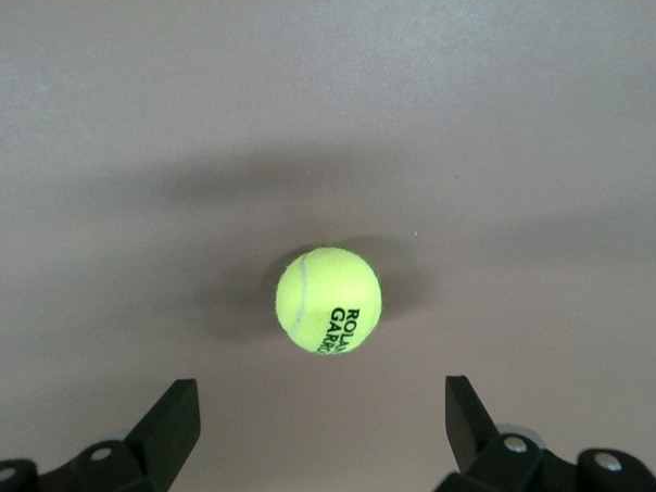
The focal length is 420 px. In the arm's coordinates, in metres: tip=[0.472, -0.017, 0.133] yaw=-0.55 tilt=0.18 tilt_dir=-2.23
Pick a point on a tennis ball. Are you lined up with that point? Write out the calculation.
Tennis ball: at (329, 293)
Going straight down, the gripper lands at: (332, 294)
Gap right in the picture ≈ -0.001 m
Gap up in the picture ≈ 0.000 m
Picture right, in the arm's axes = (cos(yaw), sin(yaw)) = (cos(-0.55), sin(-0.55)) = (0.853, -0.523)
Picture up, in the arm's axes = (-sin(yaw), cos(yaw)) = (0.523, 0.853)
Move = gap right · picture right + gap up · picture up = -0.001 · (0.853, -0.523) + 0.000 · (0.523, 0.853) = (-0.001, 0.001) m
New position = tip + move = (0.472, -0.017) + (-0.001, 0.001) = (0.471, -0.016) m
Length of the move = √((-0.001)² + 0.001²) = 0.001 m
Lined up (within 0.02 m)? 0.001 < 0.02, so yes
